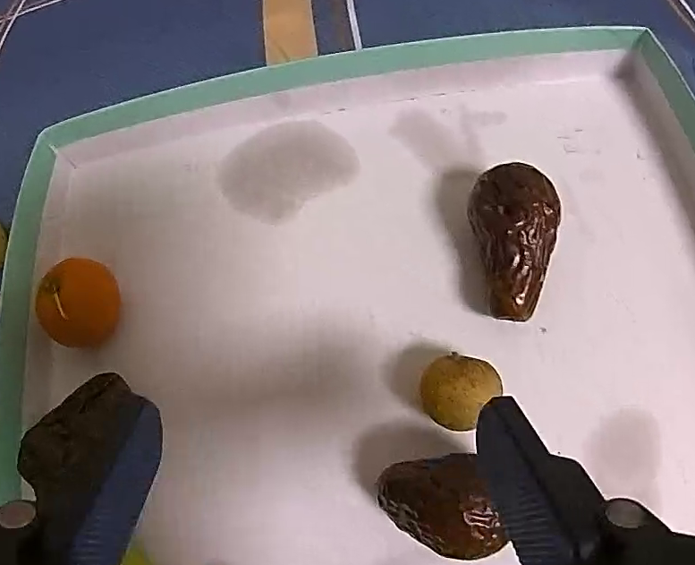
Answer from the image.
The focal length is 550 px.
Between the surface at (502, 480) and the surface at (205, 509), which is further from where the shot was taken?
The surface at (205, 509)
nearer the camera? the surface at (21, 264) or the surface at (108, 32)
The surface at (21, 264)
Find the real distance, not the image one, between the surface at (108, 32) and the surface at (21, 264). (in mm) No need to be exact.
164 mm
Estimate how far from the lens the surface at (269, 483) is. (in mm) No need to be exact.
181 mm
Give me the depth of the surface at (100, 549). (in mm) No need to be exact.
73 mm
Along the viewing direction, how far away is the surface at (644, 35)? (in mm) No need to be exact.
206 mm
